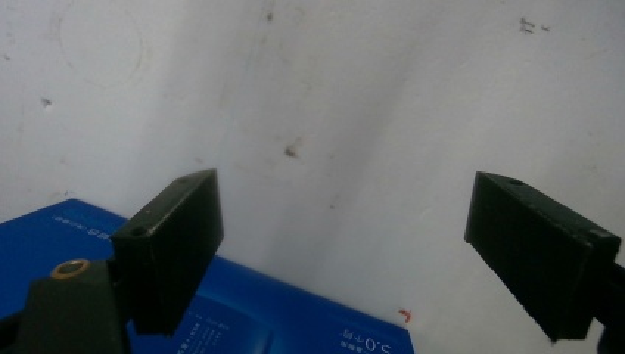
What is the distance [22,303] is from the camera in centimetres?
12.1

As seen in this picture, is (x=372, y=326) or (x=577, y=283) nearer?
(x=577, y=283)

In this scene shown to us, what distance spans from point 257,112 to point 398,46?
0.286 feet

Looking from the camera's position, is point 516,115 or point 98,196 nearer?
point 516,115

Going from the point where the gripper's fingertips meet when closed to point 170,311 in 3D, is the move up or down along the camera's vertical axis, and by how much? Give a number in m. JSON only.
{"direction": "down", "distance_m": 0.024}

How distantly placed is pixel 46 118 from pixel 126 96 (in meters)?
0.06

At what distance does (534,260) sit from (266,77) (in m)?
0.15

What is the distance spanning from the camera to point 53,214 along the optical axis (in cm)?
19.0

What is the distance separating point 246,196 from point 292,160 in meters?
0.04

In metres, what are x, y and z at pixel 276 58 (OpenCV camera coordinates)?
(-0.020, -0.067, 0.180)

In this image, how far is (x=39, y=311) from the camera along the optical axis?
0.05 metres

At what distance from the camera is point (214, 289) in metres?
0.18

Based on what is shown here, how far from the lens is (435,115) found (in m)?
0.18

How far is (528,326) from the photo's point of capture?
0.21 metres

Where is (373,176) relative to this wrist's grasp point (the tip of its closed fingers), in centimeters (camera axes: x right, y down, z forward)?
(2.7, -0.8, 8.0)

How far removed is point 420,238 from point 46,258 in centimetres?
20.7

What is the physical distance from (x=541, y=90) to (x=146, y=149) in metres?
0.23

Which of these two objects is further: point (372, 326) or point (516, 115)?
point (372, 326)

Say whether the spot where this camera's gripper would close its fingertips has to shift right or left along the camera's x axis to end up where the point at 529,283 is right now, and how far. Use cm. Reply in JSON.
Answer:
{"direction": "right", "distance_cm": 4.4}

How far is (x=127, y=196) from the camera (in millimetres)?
209

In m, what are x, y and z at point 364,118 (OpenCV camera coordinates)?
(0.030, -0.034, 0.185)

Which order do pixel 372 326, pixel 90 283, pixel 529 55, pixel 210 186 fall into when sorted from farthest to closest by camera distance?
pixel 372 326 > pixel 529 55 > pixel 210 186 > pixel 90 283

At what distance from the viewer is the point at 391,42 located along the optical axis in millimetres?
173

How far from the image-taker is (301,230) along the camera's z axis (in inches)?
8.10

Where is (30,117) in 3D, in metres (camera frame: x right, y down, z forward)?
(-0.178, -0.038, 0.200)

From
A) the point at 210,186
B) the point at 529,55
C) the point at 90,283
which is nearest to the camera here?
the point at 90,283

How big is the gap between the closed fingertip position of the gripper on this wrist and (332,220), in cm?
9.1
